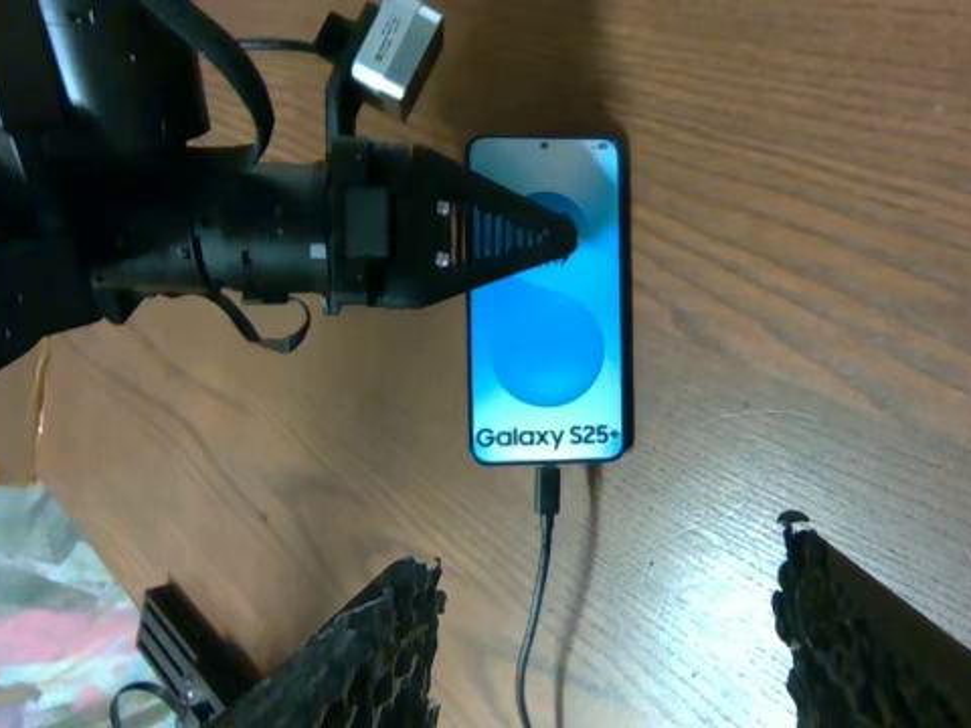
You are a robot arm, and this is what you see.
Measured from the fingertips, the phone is 230 mm away.
